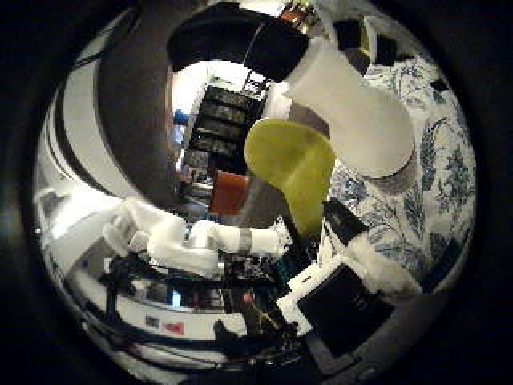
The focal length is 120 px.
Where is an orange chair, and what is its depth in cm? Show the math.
Pixel: (231, 193)
Opposite edges: (224, 213), (233, 174)
Size in the image = √((233 − 224)² + (213 − 174)²) = 40 px
Real size ≈ 98.8 cm
Distance from the camera = focal length × real size / size in the image = 120 × 98.8 / 40 = 296.4 cm
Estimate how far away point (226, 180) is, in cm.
278.5
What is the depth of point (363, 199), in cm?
16.4
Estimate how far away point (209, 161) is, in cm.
350.0
